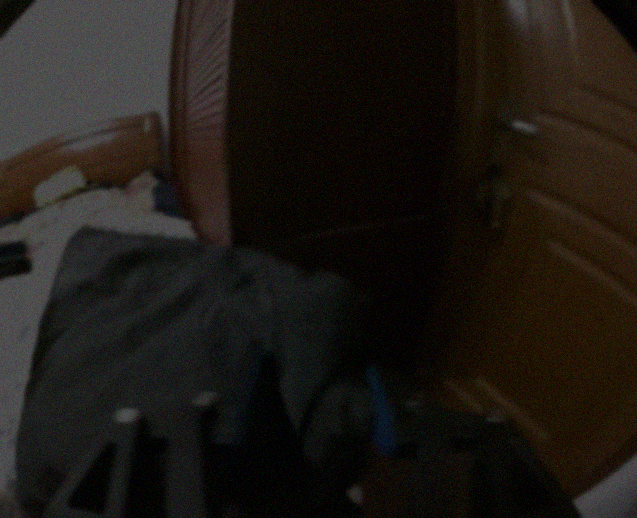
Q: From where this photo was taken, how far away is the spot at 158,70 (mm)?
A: 1395
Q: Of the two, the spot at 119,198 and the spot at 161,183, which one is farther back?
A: spot at 161,183
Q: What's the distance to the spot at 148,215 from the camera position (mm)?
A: 714
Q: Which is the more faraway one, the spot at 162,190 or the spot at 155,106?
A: spot at 155,106
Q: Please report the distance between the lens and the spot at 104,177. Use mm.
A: 1369
